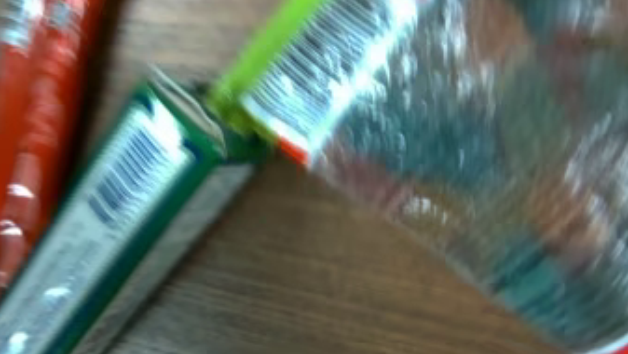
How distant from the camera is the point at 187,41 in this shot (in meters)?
0.16

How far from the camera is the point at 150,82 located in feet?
0.42

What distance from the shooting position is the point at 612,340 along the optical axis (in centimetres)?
12.5

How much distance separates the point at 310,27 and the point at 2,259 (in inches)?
4.34

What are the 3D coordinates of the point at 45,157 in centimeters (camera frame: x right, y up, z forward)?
(-7.4, 0.6, 15.7)

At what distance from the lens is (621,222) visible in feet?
0.40

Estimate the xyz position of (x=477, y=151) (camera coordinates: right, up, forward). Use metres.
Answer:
(0.030, 0.005, 0.123)

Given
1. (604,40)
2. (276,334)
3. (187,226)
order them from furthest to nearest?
1. (276,334)
2. (187,226)
3. (604,40)

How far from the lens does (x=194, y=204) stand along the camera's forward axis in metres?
0.13

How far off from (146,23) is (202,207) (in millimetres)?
57

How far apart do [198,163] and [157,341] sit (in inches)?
2.79

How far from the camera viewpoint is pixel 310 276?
15.6 centimetres

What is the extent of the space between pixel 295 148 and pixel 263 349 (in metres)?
0.06

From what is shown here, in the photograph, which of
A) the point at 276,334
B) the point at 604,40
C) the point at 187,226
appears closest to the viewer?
the point at 604,40

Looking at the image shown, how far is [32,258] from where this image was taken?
0.448 feet

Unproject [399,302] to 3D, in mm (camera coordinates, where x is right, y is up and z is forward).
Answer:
(20, -30, 151)

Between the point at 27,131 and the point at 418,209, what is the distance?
106 mm

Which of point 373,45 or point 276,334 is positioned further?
point 276,334

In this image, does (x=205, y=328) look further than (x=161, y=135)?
Yes

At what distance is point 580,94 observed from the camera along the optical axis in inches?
4.68

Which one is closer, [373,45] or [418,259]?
[373,45]

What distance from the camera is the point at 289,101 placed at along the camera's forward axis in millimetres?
129

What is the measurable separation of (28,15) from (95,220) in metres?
0.07
